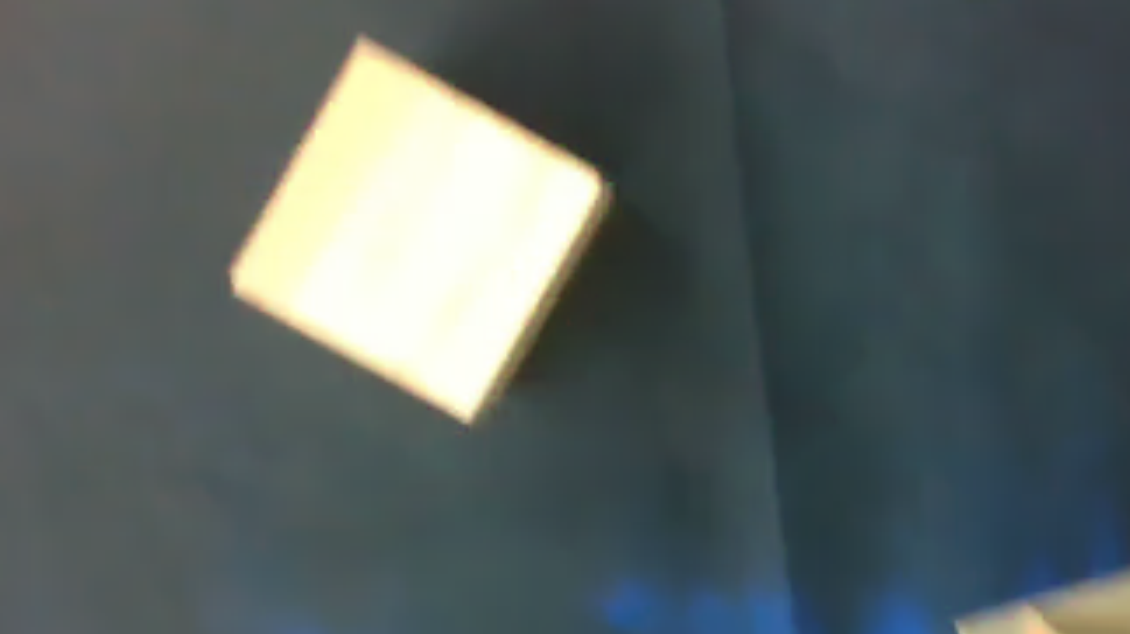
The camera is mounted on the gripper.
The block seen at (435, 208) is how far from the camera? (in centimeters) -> Around 34.1 cm.
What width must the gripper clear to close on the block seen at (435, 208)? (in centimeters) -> Around 6.3 cm.
